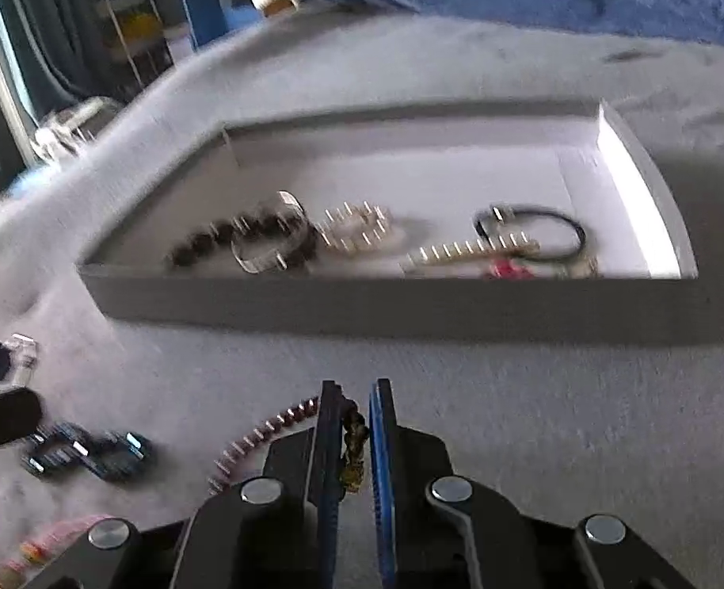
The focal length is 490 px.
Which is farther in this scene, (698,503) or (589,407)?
(589,407)

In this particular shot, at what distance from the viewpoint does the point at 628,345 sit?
17.7cm

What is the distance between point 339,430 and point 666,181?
0.286 meters

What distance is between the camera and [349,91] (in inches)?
19.53

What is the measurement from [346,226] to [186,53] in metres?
1.921

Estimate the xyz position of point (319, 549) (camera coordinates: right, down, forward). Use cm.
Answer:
(-0.6, 4.0, 6.9)

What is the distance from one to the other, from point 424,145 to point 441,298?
0.188 m

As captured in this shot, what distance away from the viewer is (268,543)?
0.071 meters

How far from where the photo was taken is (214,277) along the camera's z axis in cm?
20.1

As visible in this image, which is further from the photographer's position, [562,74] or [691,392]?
[562,74]

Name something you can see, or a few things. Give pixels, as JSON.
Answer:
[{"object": "blue beaded bracelet", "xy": [88, 449]}, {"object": "beads", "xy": [266, 434]}]

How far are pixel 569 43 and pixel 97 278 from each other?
0.655m

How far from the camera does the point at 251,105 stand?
0.509 meters

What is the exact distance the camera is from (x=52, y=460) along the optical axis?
0.176m

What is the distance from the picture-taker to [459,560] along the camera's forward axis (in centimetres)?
6.9

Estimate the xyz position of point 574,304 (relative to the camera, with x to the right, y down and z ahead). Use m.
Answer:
(0.079, 0.004, 0.169)

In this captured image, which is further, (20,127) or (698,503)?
(20,127)

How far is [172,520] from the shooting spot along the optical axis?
0.151 m
